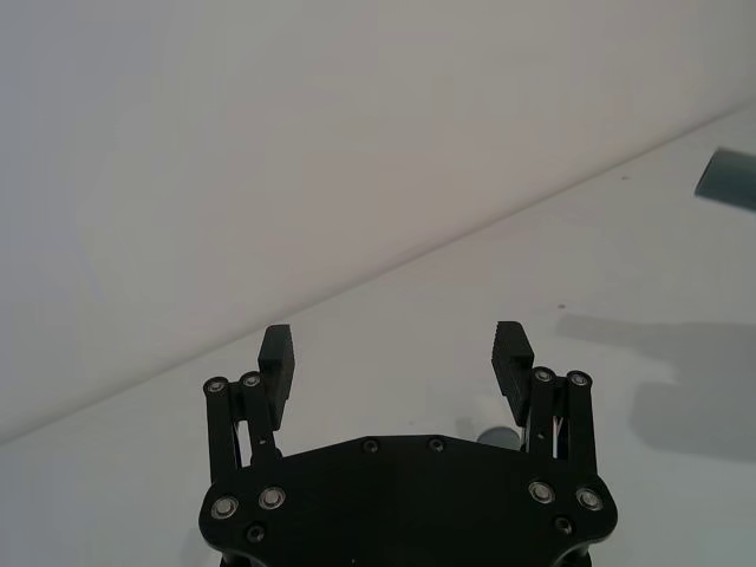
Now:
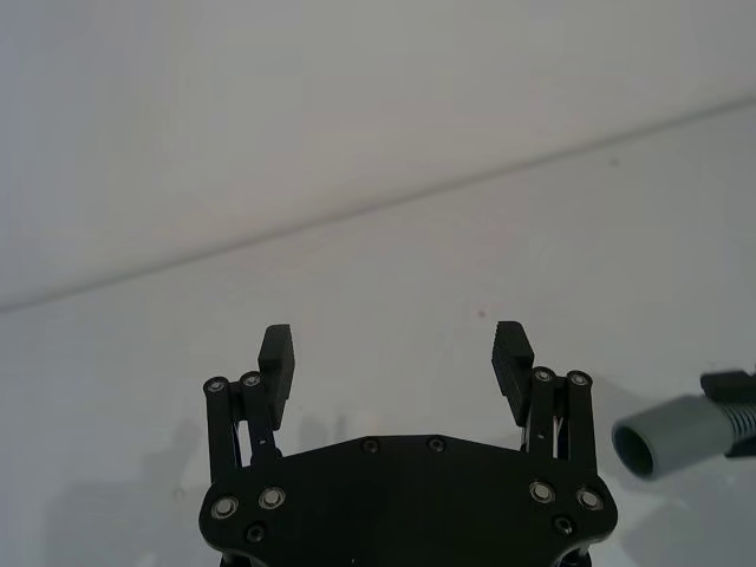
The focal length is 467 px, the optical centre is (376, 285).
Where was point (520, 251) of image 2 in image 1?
[562, 244]
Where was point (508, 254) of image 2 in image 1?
[552, 249]
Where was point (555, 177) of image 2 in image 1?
[567, 192]
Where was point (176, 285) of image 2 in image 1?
[239, 341]
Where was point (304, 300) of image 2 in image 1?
[372, 324]
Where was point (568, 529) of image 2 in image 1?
on the gripper
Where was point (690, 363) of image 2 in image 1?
out of view
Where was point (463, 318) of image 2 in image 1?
[534, 301]
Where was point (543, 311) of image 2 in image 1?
[607, 278]
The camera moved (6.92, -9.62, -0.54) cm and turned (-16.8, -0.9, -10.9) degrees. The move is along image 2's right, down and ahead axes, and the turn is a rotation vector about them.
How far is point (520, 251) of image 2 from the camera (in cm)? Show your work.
In image 1: (562, 244)
Lens distortion: small
With the camera's turn undone = (562, 244) rotated by (16.8, 0.9, 10.9) degrees = (600, 139)
Shift in y = 139 - 251 = -112 px
Pixels from centre = 139 - 285 = -146 px
Depth = (focal length * move down - pixels from centre * move ahead) / shift = (467 * (-9.62) - (-146) * (-0.54)) / (-112) = (-4492.54 - 78.84) / (-112) = -4571.38 / (-112) = 40.8 cm
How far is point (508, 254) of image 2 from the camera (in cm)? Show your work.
In image 1: (552, 249)
Lens distortion: small
With the camera's turn undone = (552, 249) rotated by (16.8, 0.9, 10.9) degrees = (588, 142)
Shift in y = 142 - 254 = -112 px
Pixels from centre = 142 - 285 = -143 px
Depth = (focal length * move down - pixels from centre * move ahead) / shift = (467 * (-9.62) - (-143) * (-0.54)) / (-112) = (-4492.54 - 77.22) / (-112) = -4569.76 / (-112) = 40.8 cm
